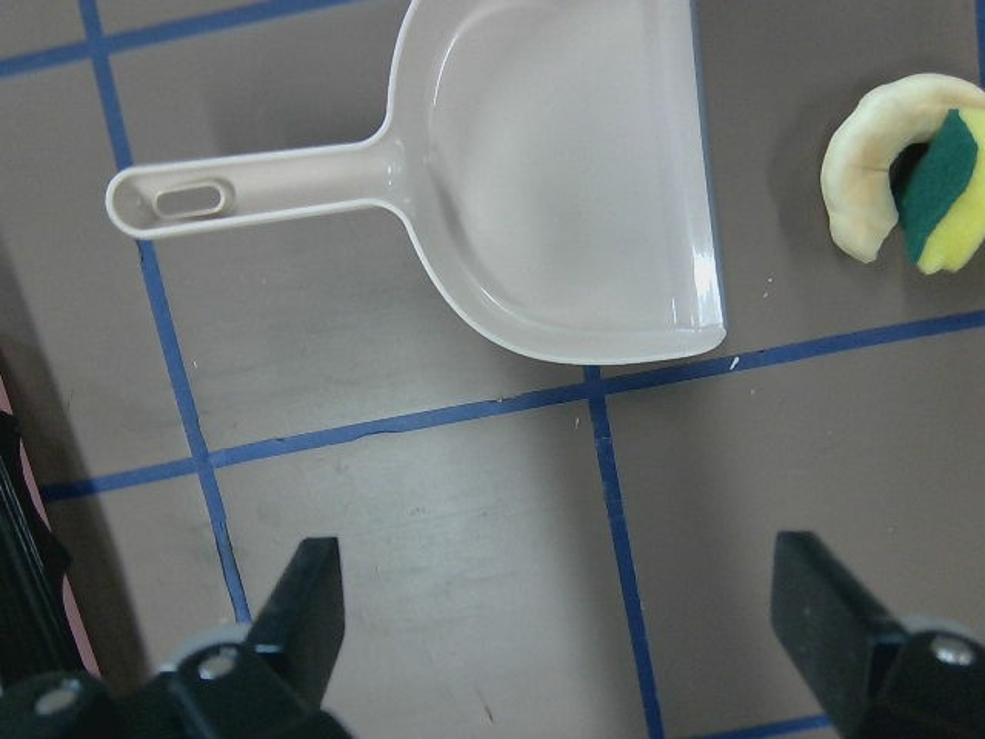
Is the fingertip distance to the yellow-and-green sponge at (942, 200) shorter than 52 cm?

yes

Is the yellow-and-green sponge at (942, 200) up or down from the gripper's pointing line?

up

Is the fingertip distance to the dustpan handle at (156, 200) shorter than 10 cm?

no

